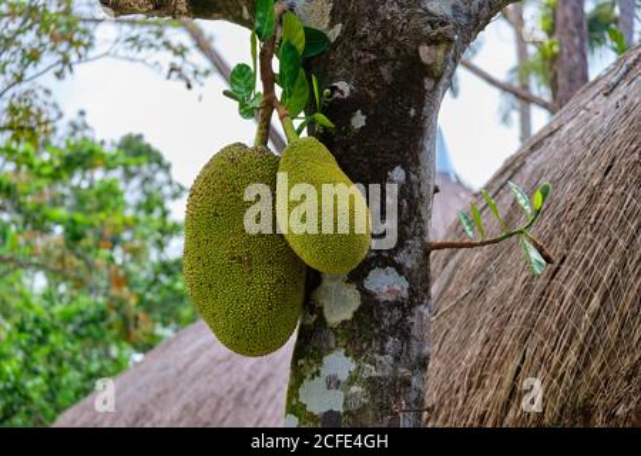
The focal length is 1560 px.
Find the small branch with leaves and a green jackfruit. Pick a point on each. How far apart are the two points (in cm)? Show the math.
Small branch with leaves: pixel (520, 232), depth ~ 309.6 cm
Green jackfruit: pixel (240, 257), depth ~ 295.9 cm
Offset across the image ~ 55.2 cm
Depth offset = 309.6 - 295.9 = 13.7 cm
Distance = sqrt(offset across the image**2 + depth offset**2) = sqrt(55.2**2 + 13.7**2) = 56.9 cm
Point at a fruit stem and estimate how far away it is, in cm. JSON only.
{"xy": [268, 93], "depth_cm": 307.7}
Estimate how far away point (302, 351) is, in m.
3.02
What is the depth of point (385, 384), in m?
2.93
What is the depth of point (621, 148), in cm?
446.6
